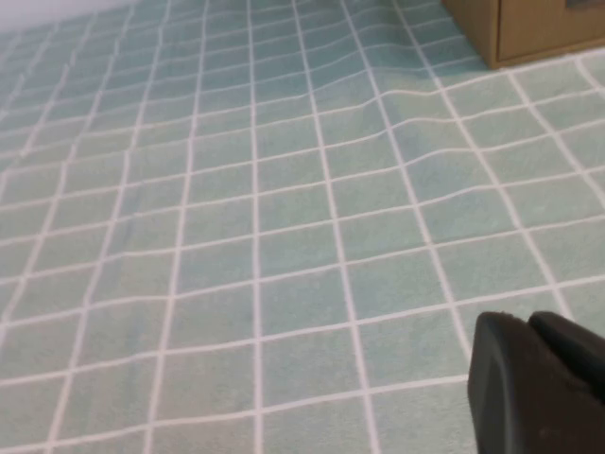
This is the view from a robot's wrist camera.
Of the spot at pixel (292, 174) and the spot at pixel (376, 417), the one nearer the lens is the spot at pixel (376, 417).
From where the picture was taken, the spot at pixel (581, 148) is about 0.33 metres away.
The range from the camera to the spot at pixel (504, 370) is 0.09 metres.
